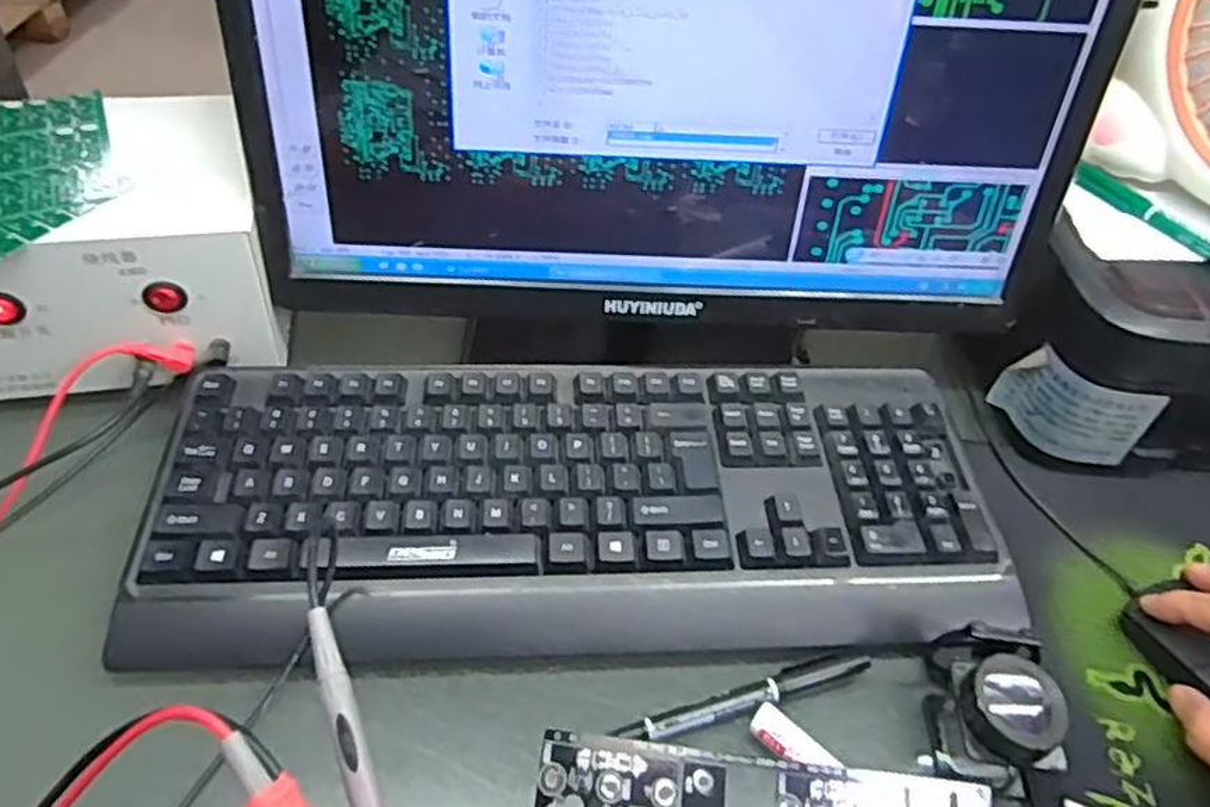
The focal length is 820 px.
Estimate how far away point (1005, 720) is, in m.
0.340
